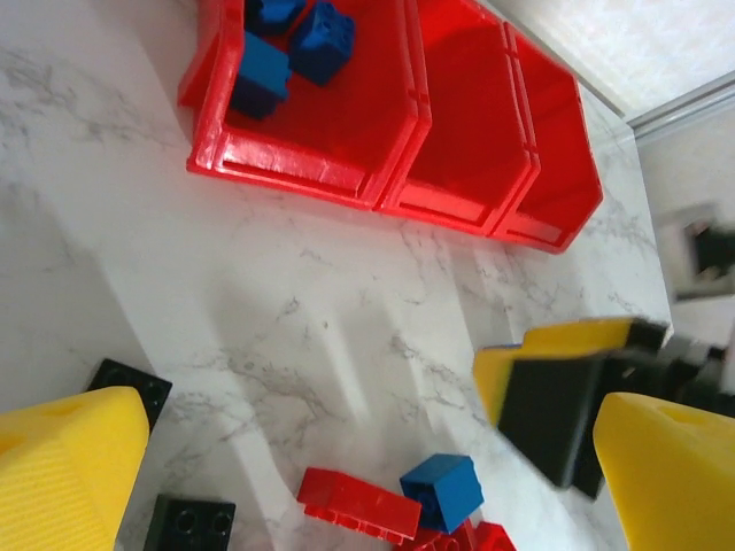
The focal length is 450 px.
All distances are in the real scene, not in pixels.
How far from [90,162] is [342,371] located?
183 millimetres

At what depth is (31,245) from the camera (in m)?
0.201

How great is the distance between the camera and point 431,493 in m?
0.275

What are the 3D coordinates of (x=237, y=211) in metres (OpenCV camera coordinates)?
(-0.077, -0.037, 0.269)

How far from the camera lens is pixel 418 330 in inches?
13.28

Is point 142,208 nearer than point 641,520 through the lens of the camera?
No

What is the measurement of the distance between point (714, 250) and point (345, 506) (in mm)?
205

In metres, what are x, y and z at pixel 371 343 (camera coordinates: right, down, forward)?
(0.004, 0.048, 0.307)

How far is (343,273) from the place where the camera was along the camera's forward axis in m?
0.307

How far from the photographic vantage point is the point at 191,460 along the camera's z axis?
220 mm

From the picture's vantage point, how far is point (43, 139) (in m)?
0.214

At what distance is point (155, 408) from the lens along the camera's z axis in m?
0.198

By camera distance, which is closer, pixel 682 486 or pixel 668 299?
pixel 682 486

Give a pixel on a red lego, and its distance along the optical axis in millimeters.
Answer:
(356, 503), 235 millimeters

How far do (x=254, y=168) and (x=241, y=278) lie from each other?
6.3 centimetres

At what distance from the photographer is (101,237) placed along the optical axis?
219 mm

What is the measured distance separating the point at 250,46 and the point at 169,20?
58 mm

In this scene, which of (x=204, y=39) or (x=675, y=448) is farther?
(x=204, y=39)
